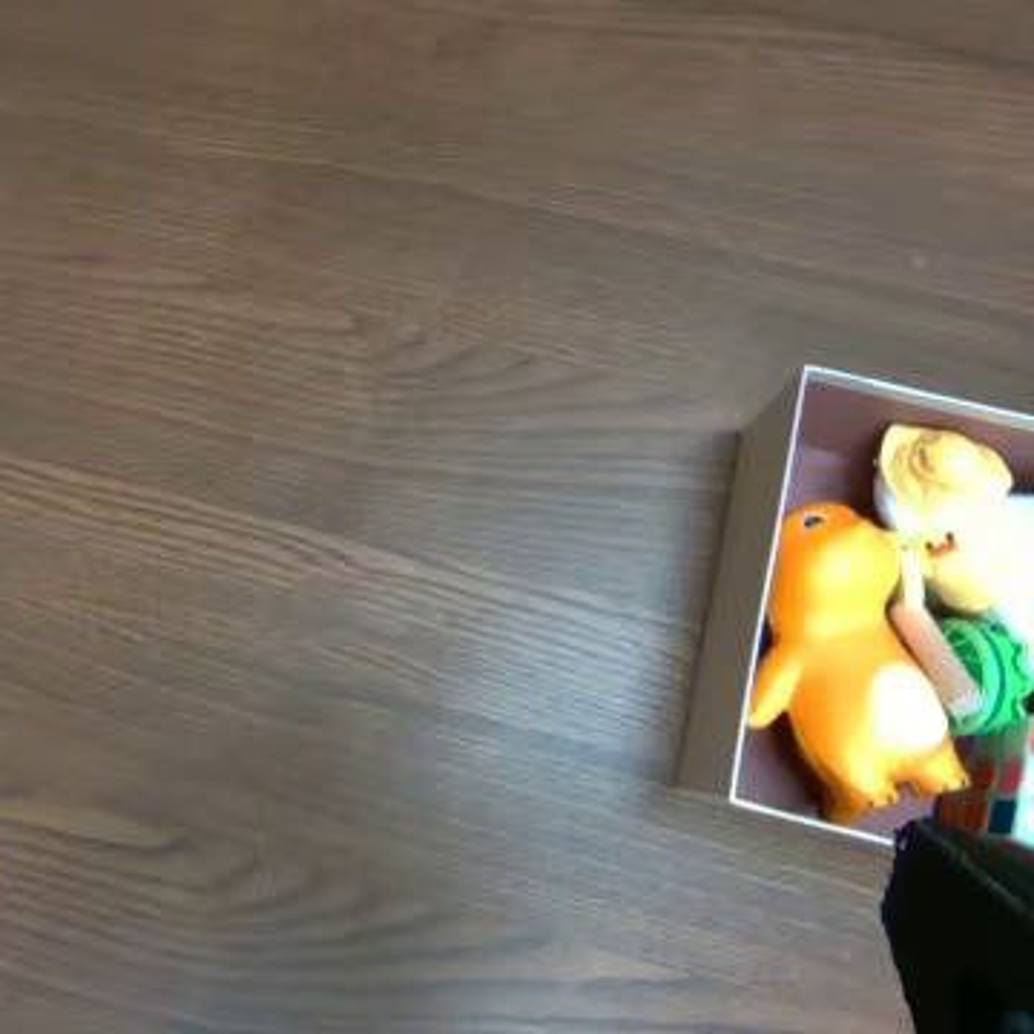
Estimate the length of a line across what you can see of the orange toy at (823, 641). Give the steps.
Physical size ≈ 13.0 cm
Edge pixels: (786, 519), (875, 807)
Apparent size = √((875 − 786)² + (807 − 519)²) = 301 px
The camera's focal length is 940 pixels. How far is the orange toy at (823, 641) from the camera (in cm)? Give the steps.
Depth = focal length × physical size / apparent size = 940 × 13.0 / 301 = 40.6 cm
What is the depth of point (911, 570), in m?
0.43
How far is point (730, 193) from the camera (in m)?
0.53
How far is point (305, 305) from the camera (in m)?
0.52
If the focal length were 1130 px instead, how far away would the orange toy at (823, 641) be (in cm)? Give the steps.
Depth = focal length × physical size / apparent size = 1130 × 13.0 / 301 = 48.8 cm
